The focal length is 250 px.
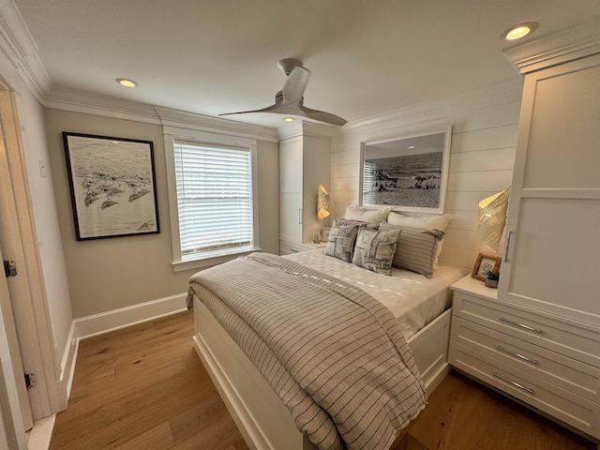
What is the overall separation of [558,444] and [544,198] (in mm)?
1468

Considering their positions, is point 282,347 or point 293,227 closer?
point 282,347

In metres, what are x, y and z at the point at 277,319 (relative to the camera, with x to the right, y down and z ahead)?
(-0.12, 0.49, 1.29)

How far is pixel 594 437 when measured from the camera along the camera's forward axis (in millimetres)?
1421

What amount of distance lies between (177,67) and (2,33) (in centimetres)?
81

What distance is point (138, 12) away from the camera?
3.91 ft

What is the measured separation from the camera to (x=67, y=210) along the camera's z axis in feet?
7.36

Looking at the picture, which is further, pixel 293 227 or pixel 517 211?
pixel 293 227

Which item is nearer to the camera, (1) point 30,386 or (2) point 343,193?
(1) point 30,386

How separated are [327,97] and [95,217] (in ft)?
8.08

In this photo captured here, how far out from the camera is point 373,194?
9.75 feet

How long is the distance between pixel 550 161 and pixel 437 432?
1772 millimetres

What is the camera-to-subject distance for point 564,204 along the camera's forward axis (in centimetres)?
142

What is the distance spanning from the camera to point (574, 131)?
136 cm

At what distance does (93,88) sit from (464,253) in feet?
11.8

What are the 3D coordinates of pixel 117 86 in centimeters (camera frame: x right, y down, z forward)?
(-152, -115, 206)

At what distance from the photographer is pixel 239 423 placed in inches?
60.5

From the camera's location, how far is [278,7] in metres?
1.15

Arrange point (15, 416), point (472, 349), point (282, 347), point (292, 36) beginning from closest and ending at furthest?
point (15, 416) < point (282, 347) < point (292, 36) < point (472, 349)

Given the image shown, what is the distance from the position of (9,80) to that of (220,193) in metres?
1.94

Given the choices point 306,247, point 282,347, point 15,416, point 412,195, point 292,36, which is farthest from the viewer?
point 306,247

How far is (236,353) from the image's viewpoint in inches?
61.6

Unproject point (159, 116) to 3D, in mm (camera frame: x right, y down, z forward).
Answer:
(-1468, -1134, 2584)
